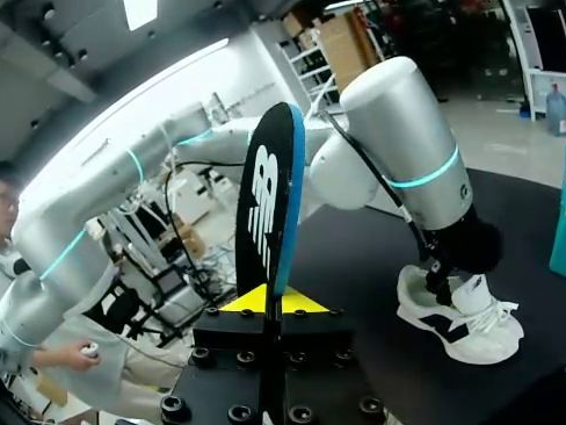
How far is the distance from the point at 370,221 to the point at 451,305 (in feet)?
1.44

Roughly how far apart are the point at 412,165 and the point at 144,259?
2.27 m

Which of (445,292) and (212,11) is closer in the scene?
(445,292)

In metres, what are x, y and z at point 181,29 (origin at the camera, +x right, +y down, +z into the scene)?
(-1.989, -3.576, 3.547)

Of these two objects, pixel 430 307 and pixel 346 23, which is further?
pixel 346 23

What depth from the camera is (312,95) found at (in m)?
4.74

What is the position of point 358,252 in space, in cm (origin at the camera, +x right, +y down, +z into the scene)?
(21.2, 11.3, 66.0)

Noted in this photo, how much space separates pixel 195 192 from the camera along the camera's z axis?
146.66 inches

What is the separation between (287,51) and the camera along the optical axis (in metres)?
4.44

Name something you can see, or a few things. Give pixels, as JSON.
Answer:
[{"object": "insole", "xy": [269, 197]}]

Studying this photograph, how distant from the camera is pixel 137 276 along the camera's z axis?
2054 mm

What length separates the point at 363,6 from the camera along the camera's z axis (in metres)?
2.31

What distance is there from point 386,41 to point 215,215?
143.19 inches

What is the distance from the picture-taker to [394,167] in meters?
0.23

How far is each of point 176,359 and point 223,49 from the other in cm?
508.5

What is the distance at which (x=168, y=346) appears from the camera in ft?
5.68

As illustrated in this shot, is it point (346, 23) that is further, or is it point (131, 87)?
point (131, 87)

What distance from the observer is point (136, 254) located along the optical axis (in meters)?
1.92
